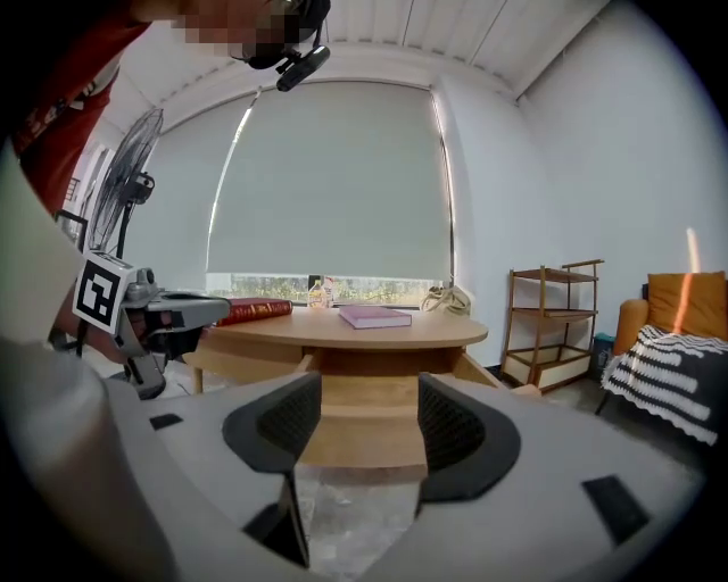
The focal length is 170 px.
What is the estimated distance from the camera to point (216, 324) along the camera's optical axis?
12.37 inches

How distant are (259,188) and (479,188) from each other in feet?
4.804

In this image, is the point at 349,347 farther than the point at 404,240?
No

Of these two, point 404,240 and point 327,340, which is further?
point 404,240

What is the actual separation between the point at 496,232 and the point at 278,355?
48.34 inches

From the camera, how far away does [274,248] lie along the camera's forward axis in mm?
1006

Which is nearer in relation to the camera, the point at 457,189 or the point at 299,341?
the point at 299,341

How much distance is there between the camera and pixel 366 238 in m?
1.046

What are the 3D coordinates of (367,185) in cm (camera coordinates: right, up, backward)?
(0.5, 69.1, -104.3)

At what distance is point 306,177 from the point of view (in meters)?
1.013

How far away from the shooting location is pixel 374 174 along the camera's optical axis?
1.045 m

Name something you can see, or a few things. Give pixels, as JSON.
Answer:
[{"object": "shelf", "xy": [556, 318]}, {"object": "drawer", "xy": [364, 398]}]

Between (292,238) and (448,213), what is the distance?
106.7cm

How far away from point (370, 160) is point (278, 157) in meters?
0.682

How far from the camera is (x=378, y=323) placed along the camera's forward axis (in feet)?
1.396

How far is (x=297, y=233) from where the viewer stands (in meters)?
1.015

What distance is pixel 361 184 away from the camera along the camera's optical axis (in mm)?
1039

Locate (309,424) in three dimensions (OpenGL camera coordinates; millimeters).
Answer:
(-33, -79, -82)
